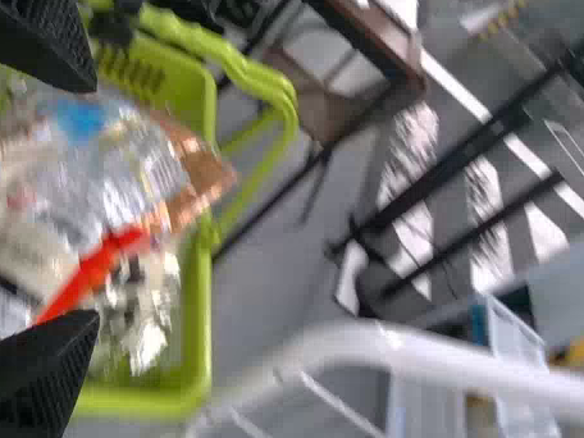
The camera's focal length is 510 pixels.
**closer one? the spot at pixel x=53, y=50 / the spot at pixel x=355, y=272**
the spot at pixel x=53, y=50

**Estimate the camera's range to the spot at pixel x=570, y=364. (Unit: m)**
about 1.75 m

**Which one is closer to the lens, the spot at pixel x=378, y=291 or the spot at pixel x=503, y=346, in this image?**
the spot at pixel x=503, y=346

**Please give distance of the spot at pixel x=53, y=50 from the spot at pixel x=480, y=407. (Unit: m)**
about 2.10 m

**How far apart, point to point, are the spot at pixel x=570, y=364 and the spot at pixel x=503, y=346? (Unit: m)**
about 0.33 m

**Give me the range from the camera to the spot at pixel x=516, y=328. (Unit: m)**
about 1.74 m

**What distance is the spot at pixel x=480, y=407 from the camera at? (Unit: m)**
about 1.93 m

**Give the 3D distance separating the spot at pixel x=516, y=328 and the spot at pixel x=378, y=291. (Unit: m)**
about 0.58 m

